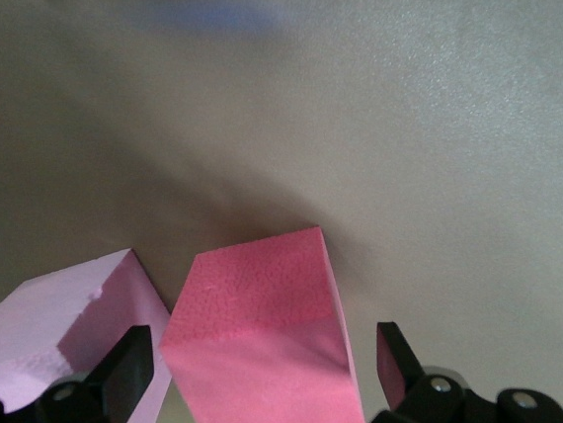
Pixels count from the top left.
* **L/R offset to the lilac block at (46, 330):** left by 7.4 cm
